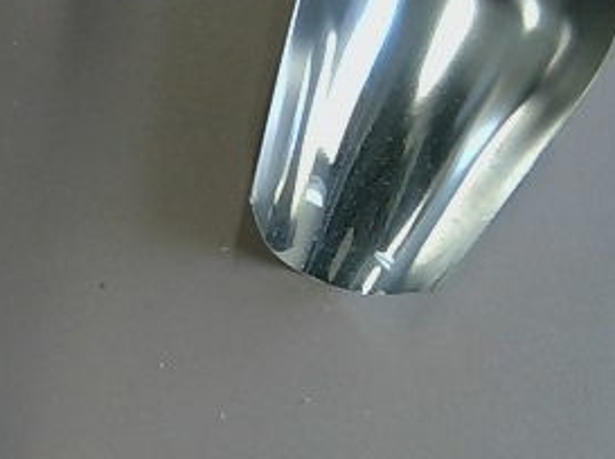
How long would a straight line from the spot at 386,307 to the spot at 496,70 be? Measure in cm.

roughly 8.6 cm

The spot at 386,307 is how far from the camera? Measure in cm.

roughly 36.3 cm

What's the range from the camera to the spot at 505,88? Measure in cm.

roughly 34.2 cm

Compute the depth of the spot at 496,70 in camera coordinates. Measure in cm.

roughly 34.1 cm

How far from the camera would you say the spot at 125,358 is? Measure in cm.

roughly 34.5 cm

How far off is the spot at 541,187 from whoever took this picture? Measure in cm.

roughly 37.4 cm

